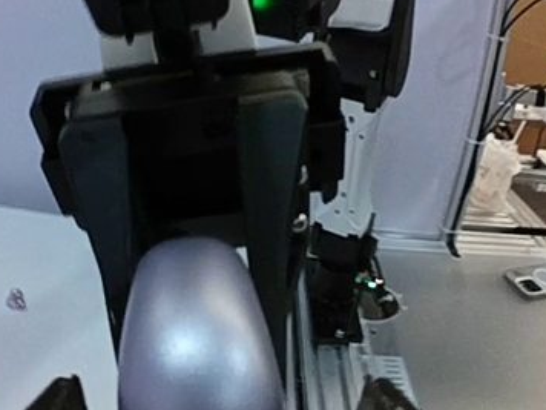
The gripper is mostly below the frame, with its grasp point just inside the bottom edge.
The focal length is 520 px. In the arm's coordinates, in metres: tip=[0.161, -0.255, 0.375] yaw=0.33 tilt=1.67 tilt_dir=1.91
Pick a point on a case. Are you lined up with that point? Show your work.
Case: pixel (201, 375)
Going straight down, the gripper lands at: (221, 405)
Offset right in the picture ≈ -0.005 m
Offset up in the picture ≈ -0.014 m (measured parallel to the ground, though from here the point appears above the landing spot)
Picture right, in the arm's axes = (cos(yaw), sin(yaw)) = (cos(0.33), sin(0.33)) = (0.946, 0.324)
Picture up, in the arm's axes = (-sin(yaw), cos(yaw)) = (-0.324, 0.946)
Move = offset right × picture right + offset up × picture up = -0.005 × (0.946, 0.324) + (-0.014) × (-0.324, 0.946) = (0.000, -0.015) m
Goal = tip + move = (0.161, -0.255) + (0.000, -0.015) = (0.161, -0.270) m
Distance to move = √(0.000² + (-0.015)²) = 0.015 m
Lined up (within 0.02 m)? 0.015 < 0.02, so yes
